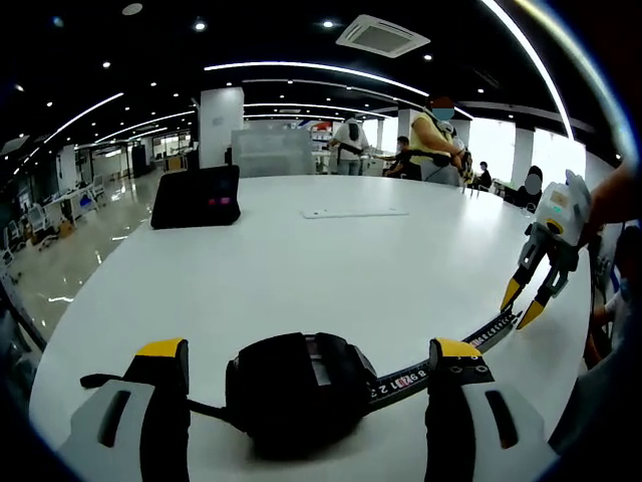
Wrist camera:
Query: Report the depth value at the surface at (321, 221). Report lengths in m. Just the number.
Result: 0.490
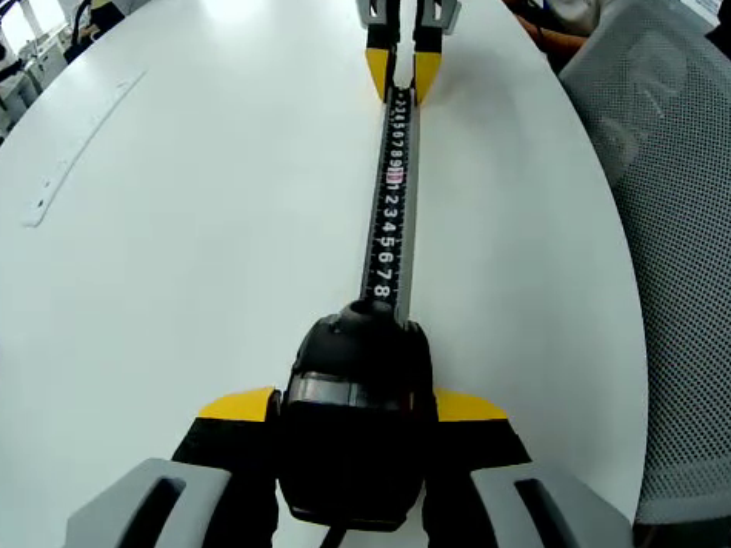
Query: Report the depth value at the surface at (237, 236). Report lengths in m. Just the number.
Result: 0.213
